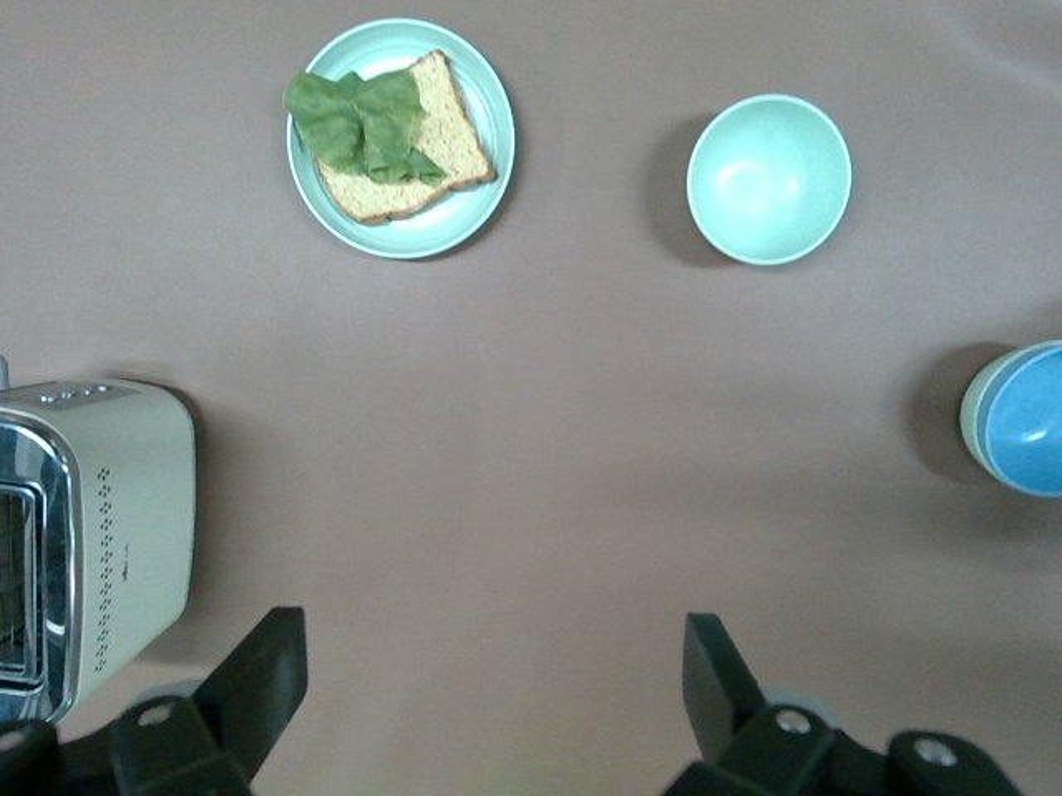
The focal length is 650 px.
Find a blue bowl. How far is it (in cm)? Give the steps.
Pixel: (1019, 425)
Edges: (1018, 357), (1018, 490)
Apparent size = 490 - 357 = 133 px
True size ~ 11.7 cm
Distance = focal length * true size / apparent size = 650 * 11.7 / 133 = 57.2 cm
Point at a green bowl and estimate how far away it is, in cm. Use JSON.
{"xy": [969, 415], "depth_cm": 57.1}
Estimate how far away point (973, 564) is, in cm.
62.6
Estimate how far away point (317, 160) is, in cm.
56.9
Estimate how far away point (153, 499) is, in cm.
55.2
